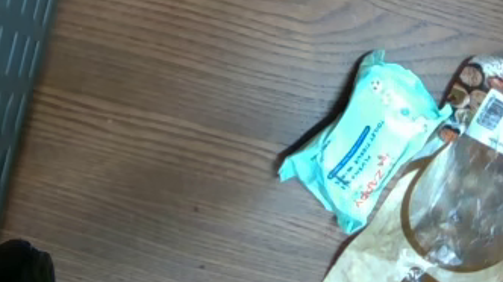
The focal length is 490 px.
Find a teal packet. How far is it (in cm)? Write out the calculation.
Location: (347, 161)
Endpoints: (320, 198), (414, 76)
Size in pixels = sqrt((414 - 320)^2 + (198 - 76)^2) = 154 px
Physical size ≈ 11.5 cm
Depth = focal length * physical size / size in pixels = 490 * 11.5 / 154 = 36.6 cm
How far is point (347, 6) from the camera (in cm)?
38.9
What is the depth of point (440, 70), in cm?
39.3
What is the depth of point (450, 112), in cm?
38.6
